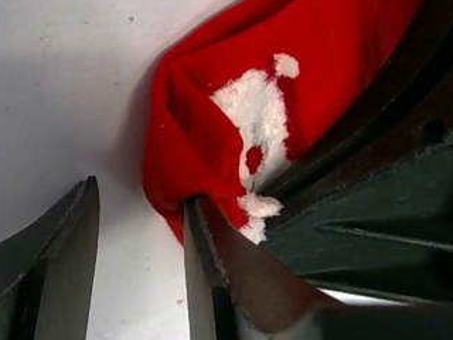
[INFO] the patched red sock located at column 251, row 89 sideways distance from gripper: Right: 0.032 meters.
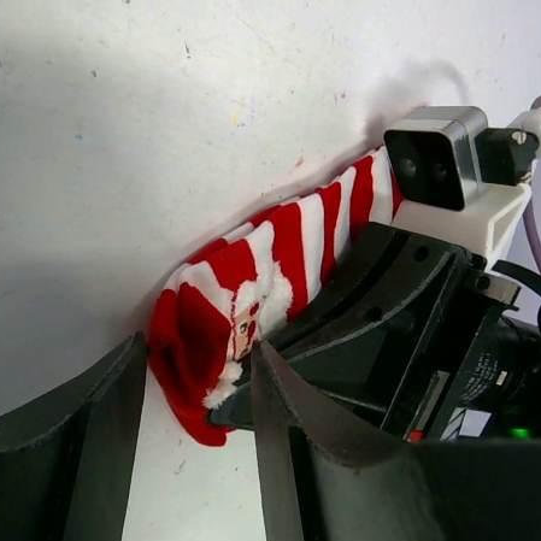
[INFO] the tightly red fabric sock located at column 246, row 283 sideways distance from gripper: Right: 0.017 meters.
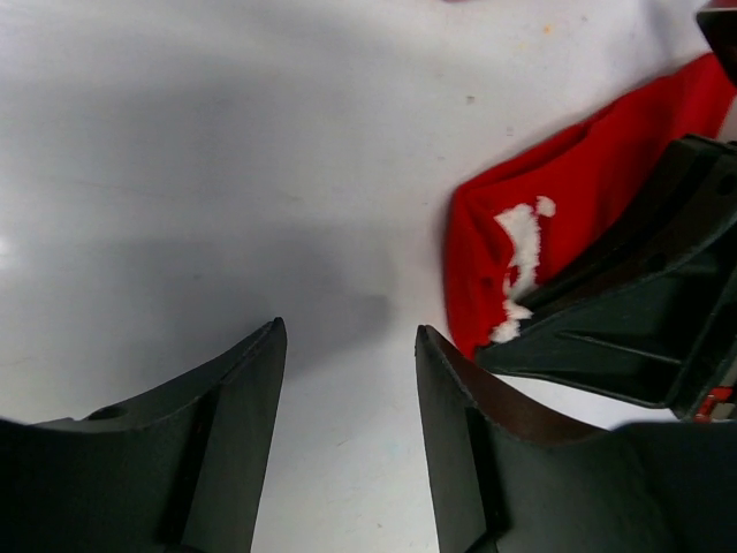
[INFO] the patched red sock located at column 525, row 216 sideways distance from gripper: Right: 0.069 meters.
